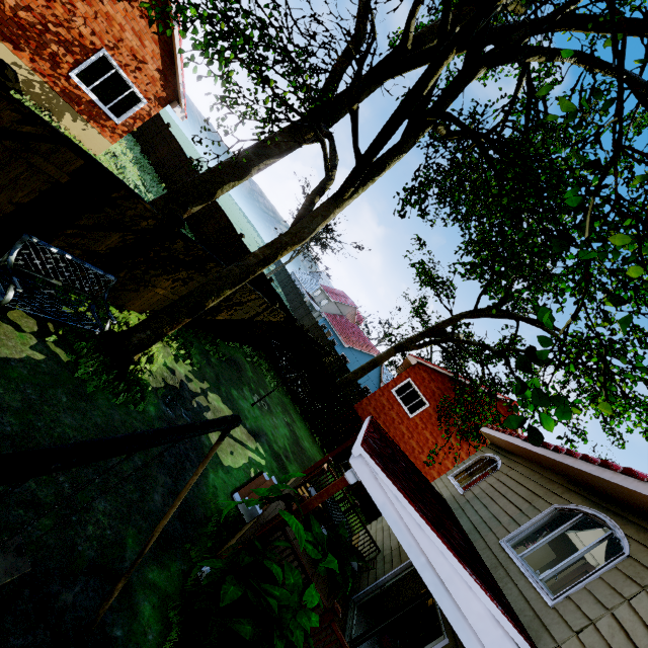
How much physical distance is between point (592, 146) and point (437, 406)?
1406cm

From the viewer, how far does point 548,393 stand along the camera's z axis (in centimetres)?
706

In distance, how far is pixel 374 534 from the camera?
422 inches

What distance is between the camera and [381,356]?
1834 cm

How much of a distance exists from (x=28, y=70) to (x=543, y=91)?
1391 cm

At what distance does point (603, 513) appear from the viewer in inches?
213

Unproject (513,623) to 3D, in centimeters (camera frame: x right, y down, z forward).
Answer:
(243, 382, 414)

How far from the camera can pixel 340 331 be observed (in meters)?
45.8

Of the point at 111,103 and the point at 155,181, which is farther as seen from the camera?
the point at 155,181

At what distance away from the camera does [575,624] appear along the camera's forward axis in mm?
4070

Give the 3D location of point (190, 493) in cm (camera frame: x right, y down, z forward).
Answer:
(-240, 305, 583)

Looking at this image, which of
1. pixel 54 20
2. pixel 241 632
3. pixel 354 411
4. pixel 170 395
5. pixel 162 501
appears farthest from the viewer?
pixel 354 411

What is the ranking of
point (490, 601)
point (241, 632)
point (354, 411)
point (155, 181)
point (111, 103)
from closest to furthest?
point (241, 632) → point (490, 601) → point (111, 103) → point (354, 411) → point (155, 181)

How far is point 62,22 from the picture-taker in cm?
926

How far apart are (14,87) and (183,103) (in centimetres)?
1113

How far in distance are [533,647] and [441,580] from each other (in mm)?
1218

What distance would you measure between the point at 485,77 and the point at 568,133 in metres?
12.3

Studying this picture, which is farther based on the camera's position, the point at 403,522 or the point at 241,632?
the point at 403,522

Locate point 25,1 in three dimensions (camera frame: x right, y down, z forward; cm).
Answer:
(-789, -854, 858)

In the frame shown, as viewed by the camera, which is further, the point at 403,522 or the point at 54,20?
the point at 54,20

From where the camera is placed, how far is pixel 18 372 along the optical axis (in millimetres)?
4355

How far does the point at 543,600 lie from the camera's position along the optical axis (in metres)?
4.66

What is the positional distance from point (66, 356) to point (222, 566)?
4.00m
